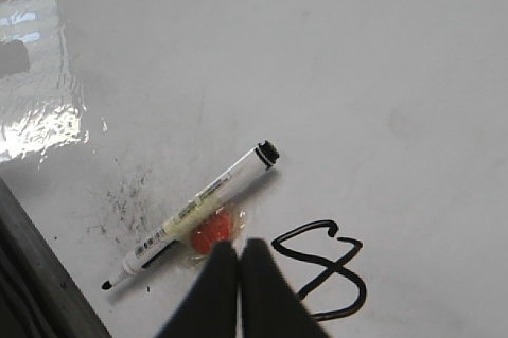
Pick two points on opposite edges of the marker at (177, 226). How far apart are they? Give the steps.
Actual span ≈ 14.4 cm
Edge pixels: (103, 288), (274, 147)
Span in pixels = √((274 - 103)² + (288 - 147)²) = 222 px
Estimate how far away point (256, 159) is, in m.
0.299
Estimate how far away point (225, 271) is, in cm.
9.4
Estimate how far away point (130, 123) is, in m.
0.410
